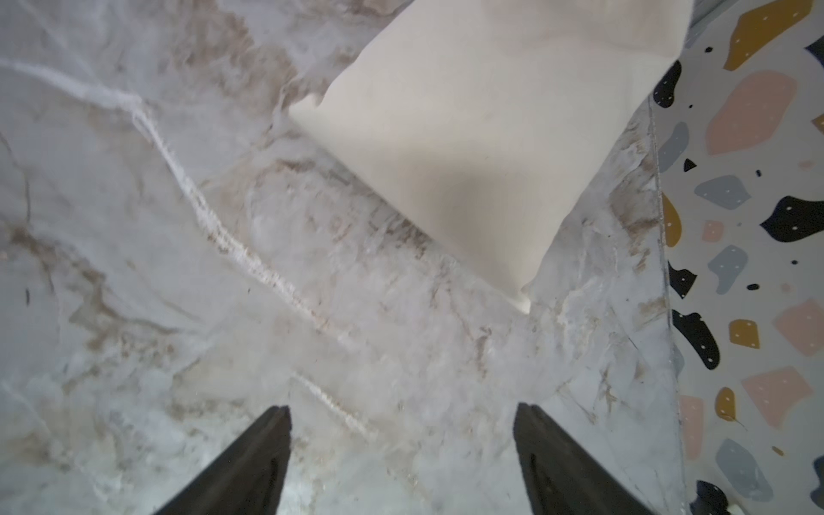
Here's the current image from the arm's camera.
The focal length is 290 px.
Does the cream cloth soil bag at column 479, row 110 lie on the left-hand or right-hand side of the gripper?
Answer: right
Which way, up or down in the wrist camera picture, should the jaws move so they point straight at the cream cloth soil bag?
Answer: up
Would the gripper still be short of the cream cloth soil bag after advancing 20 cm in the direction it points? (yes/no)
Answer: no
